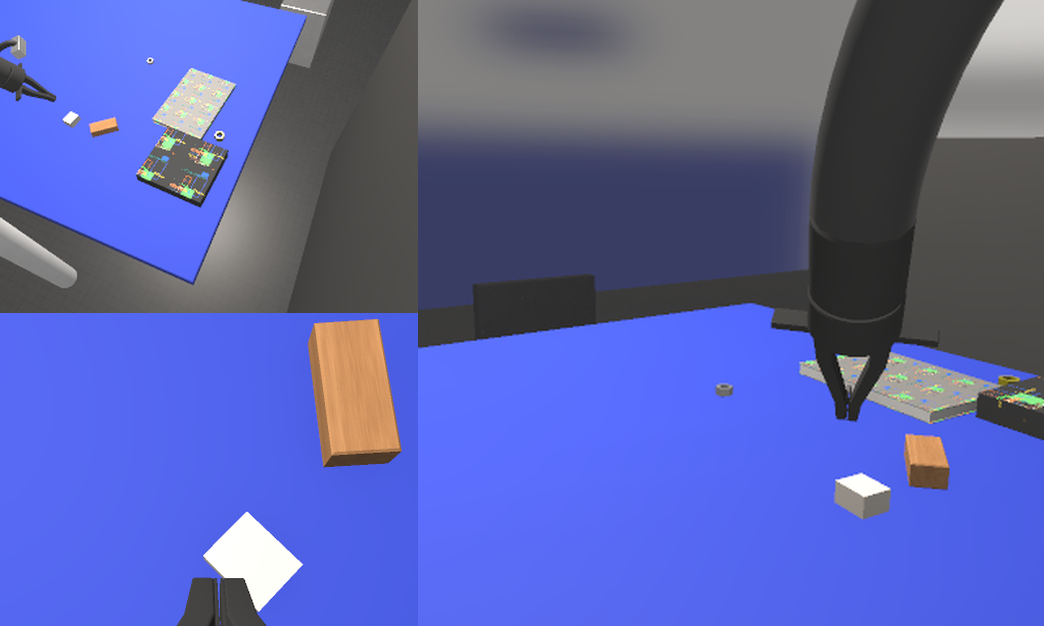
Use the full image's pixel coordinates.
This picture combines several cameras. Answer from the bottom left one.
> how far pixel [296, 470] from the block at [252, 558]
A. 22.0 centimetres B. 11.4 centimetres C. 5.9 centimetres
C
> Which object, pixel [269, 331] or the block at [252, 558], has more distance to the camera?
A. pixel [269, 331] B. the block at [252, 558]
A
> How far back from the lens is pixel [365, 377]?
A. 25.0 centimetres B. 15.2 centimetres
A
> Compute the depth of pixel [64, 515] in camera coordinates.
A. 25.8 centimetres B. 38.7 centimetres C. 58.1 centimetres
A
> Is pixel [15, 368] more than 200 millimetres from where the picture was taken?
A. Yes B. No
A
